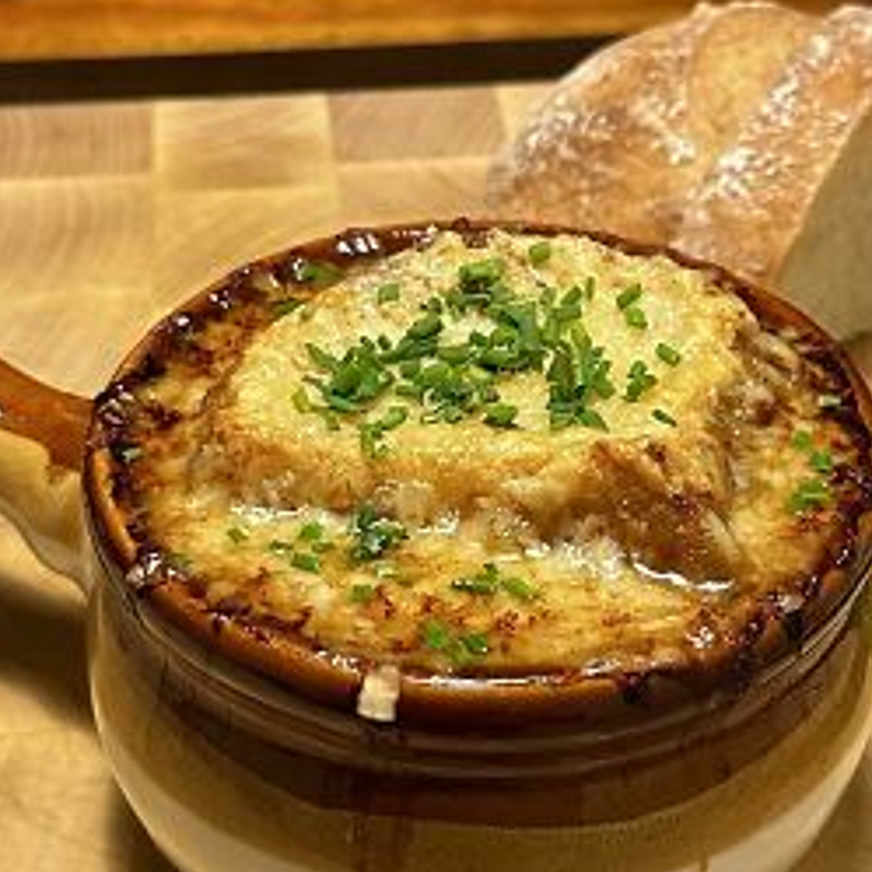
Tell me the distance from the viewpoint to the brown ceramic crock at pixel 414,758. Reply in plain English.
Measured from the camera, the brown ceramic crock at pixel 414,758 is 53.2 cm away.
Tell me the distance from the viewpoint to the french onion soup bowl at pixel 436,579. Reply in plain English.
Measured from the camera, the french onion soup bowl at pixel 436,579 is 54.9 cm away.
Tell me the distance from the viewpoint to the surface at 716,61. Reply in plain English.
Measured from the camera, the surface at 716,61 is 73.5 cm away.
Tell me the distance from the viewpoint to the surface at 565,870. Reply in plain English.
Measured from the camera, the surface at 565,870 is 54.3 cm away.
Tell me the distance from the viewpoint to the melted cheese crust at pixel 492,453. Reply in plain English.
Measured from the camera, the melted cheese crust at pixel 492,453 is 55.8 cm away.
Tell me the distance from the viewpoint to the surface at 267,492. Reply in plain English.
Measured from the camera, the surface at 267,492 is 56.8 cm away.
